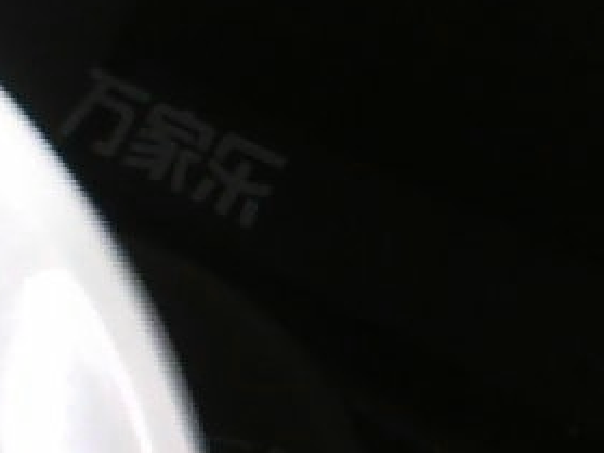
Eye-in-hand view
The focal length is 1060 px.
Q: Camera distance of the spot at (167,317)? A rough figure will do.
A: The image puts the spot at (167,317) at a depth of 19 centimeters.
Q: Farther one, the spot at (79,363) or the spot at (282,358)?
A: Ranking the spot at (79,363) and the spot at (282,358) by depth, the farther comes out as the spot at (282,358).
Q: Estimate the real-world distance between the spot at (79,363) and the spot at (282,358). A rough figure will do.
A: The distance of the spot at (79,363) from the spot at (282,358) is about 7 centimeters.
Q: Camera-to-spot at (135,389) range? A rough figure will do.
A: Along the camera's viewing axis, the spot at (135,389) is 12 centimeters out.
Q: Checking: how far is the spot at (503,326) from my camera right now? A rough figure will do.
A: The camera sees the spot at (503,326) at a depth of 18 centimeters.
